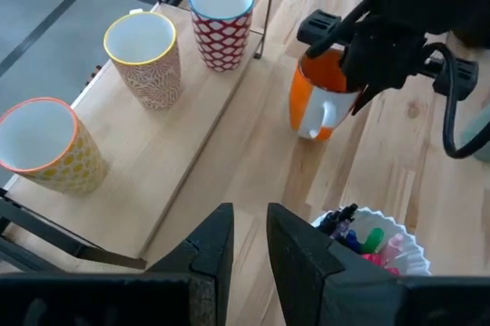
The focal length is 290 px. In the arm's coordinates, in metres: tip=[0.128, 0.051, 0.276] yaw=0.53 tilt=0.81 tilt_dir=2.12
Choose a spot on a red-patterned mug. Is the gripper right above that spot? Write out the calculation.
Red-patterned mug: pixel (221, 16)
Going straight down, the gripper lands at: (241, 283)
Gap right in the picture ≈ -0.022 m
Gap up in the picture ≈ 0.319 m
Picture right, in the arm's axes = (cos(yaw), sin(yaw)) = (cos(0.53), sin(0.53)) = (0.863, 0.506)
Picture up, in the arm's axes = (-sin(yaw), cos(yaw)) = (-0.506, 0.863)
Move = gap right × picture right + gap up × picture up = -0.022 × (0.863, 0.506) + 0.319 × (-0.506, 0.863) = (-0.180, 0.264) m
Target = tip + move = (0.128, 0.051) + (-0.180, 0.264) = (-0.052, 0.315) m
Length of the move = √((-0.180)² + 0.264²) = 0.320 m
Lined up (within 0.02 m)? 0.320 ≥ 0.02, so no
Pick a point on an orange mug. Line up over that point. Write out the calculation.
Orange mug: pixel (322, 102)
Going straight down, the gripper lands at: (241, 283)
Gap right in the picture ≈ 0.097 m
Gap up in the picture ≈ 0.190 m
Picture right, in the arm's axes = (cos(yaw), sin(yaw)) = (cos(0.53), sin(0.53)) = (0.863, 0.506)
Picture up, in the arm's axes = (-sin(yaw), cos(yaw)) = (-0.506, 0.863)
Move = gap right × picture right + gap up × picture up = 0.097 × (0.863, 0.506) + 0.190 × (-0.506, 0.863) = (-0.012, 0.213) m
Target = tip + move = (0.128, 0.051) + (-0.012, 0.213) = (0.116, 0.264) m
Length of the move = √((-0.012)² + 0.213²) = 0.213 m
Lined up before the move (within 0.02 m)? 0.213 ≥ 0.02, so no
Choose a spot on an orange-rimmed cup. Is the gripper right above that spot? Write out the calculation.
Orange-rimmed cup: pixel (42, 145)
Going straight down, the gripper lands at: (241, 283)
Gap right in the picture ≈ -0.213 m
Gap up in the picture ≈ 0.127 m
Picture right, in the arm's axes = (cos(yaw), sin(yaw)) = (cos(0.53), sin(0.53)) = (0.863, 0.506)
Picture up, in the arm's axes = (-sin(yaw), cos(yaw)) = (-0.506, 0.863)
Move = gap right × picture right + gap up × picture up = -0.213 × (0.863, 0.506) + 0.127 × (-0.506, 0.863) = (-0.248, 0.002) m
Target = tip + move = (0.128, 0.051) + (-0.248, 0.002) = (-0.120, 0.053) m
Length of the move = √((-0.248)² + 0.002²) = 0.248 m
Lined up (within 0.02 m)? 0.248 ≥ 0.02, so no
